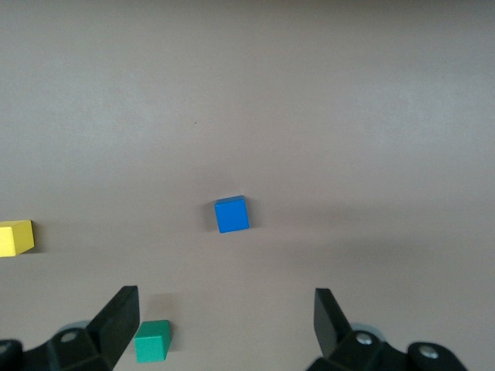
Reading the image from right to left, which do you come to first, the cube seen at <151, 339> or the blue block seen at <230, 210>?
the blue block
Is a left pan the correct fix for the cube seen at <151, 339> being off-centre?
yes
